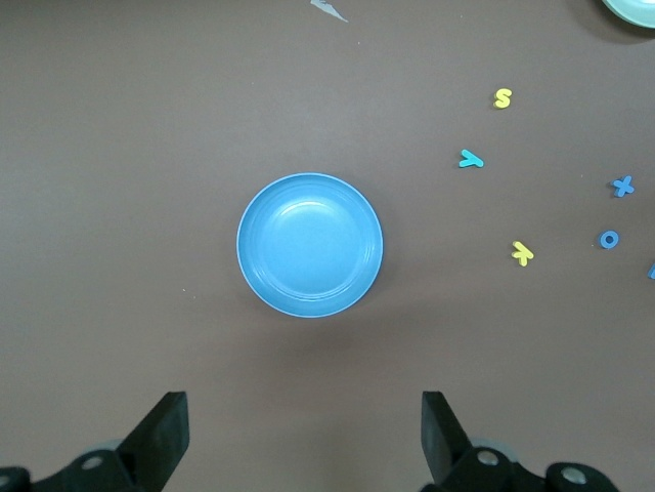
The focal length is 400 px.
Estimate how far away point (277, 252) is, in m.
0.55
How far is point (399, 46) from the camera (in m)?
0.52
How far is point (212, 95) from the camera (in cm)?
53.2
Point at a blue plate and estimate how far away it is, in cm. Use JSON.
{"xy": [310, 244], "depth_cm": 55.2}
